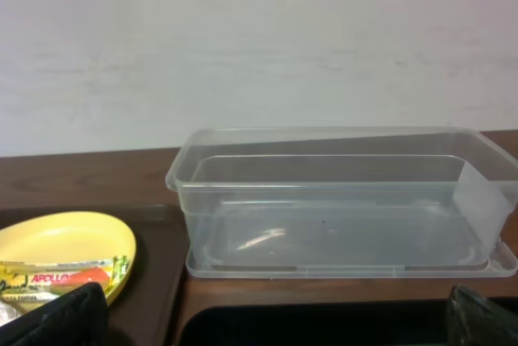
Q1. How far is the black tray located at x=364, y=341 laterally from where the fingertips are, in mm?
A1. It's 71 mm right.

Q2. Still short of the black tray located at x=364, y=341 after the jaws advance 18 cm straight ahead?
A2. no

